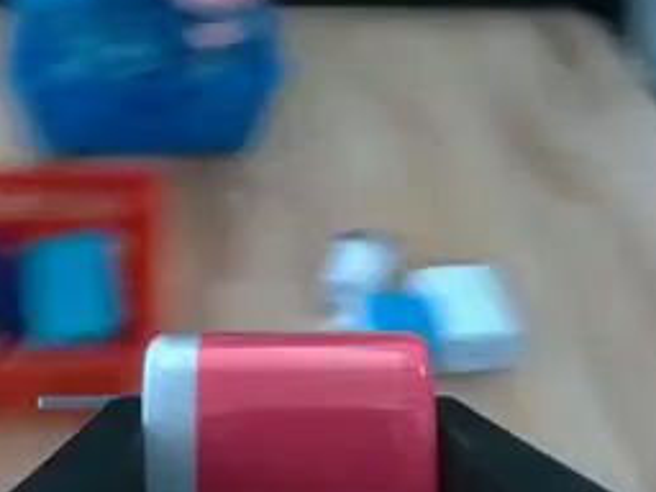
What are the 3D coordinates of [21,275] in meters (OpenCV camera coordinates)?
(-0.137, 0.013, 0.355)

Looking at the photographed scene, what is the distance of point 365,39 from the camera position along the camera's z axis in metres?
0.585

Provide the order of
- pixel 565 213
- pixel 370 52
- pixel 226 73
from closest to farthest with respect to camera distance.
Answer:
pixel 226 73 < pixel 565 213 < pixel 370 52

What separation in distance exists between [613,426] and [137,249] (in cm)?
22.6

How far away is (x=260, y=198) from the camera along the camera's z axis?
0.455 m

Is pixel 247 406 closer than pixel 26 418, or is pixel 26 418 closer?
pixel 247 406

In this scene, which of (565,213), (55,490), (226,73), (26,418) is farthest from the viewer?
(565,213)

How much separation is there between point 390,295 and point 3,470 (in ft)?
0.592

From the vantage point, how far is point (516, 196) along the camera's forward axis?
0.488 metres

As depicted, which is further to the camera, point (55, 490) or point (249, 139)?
point (249, 139)

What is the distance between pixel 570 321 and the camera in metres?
0.424

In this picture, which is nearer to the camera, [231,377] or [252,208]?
[231,377]

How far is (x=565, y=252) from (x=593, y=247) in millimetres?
18

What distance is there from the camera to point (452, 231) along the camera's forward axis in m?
0.458

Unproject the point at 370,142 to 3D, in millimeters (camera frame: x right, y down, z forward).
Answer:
(23, -61, 504)

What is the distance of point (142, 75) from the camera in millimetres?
431

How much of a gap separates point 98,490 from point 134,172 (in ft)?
1.021

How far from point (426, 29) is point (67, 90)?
280 millimetres

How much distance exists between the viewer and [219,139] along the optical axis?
46.4 cm

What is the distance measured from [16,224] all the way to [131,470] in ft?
1.047

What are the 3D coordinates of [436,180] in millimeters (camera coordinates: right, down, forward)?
(59, -37, 487)

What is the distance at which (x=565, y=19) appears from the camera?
0.639 meters

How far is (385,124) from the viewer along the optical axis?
51.9 centimetres
